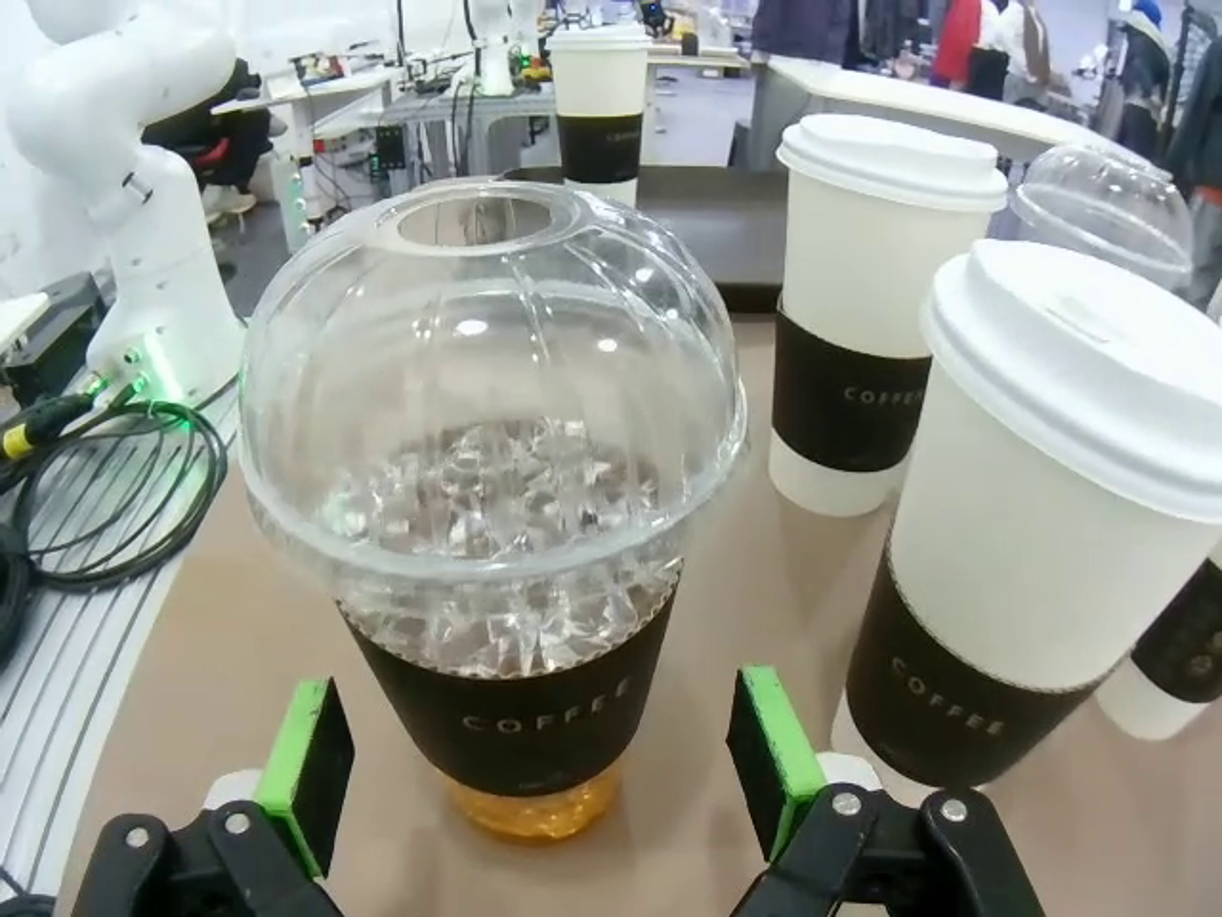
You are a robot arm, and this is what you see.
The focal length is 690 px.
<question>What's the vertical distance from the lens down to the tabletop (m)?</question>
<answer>About 0.213 m</answer>
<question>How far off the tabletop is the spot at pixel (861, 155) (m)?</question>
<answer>About 0.163 m</answer>
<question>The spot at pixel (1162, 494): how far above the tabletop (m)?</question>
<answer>About 0.155 m</answer>
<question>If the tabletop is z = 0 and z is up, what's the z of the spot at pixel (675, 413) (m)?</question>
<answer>About 0.158 m</answer>
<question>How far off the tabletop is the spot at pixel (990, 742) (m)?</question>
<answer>About 0.065 m</answer>
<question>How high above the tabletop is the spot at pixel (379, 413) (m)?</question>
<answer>About 0.163 m</answer>
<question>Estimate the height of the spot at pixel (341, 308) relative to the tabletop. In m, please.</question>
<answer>About 0.173 m</answer>
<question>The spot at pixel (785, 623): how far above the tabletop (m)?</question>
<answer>About 0.000 m</answer>
